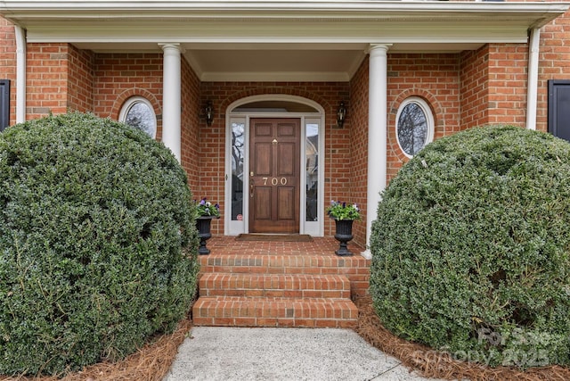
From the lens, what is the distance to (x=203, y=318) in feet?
9.96

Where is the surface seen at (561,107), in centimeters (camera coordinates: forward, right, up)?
(401, 345, 103)

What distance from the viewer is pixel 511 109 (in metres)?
3.84

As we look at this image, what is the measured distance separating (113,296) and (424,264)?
2.19m

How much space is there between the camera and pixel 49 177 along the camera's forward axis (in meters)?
2.12

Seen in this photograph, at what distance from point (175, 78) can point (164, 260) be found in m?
2.37

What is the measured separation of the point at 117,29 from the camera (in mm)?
3783

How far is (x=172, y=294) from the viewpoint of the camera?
8.04 feet

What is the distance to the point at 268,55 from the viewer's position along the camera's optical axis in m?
4.63

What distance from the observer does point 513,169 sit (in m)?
2.30

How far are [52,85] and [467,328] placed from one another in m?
4.95

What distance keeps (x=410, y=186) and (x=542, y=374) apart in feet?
5.08

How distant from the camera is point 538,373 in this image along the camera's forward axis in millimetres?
2223

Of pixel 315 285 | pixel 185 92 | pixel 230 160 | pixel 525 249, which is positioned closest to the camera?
pixel 525 249

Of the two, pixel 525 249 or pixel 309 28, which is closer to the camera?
pixel 525 249

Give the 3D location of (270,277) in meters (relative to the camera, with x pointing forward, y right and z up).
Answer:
(3.41, -0.16, -0.92)

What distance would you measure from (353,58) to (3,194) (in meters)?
4.30

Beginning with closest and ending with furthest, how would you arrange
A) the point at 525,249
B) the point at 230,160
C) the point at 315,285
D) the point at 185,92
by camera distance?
the point at 525,249
the point at 315,285
the point at 185,92
the point at 230,160

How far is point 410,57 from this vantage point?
4.34 m

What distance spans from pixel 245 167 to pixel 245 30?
2.30 metres

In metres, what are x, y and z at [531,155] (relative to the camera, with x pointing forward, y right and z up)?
(2.34, 1.79, 0.25)

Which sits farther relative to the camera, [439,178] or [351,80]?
[351,80]

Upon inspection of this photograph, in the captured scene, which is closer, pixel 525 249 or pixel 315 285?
pixel 525 249
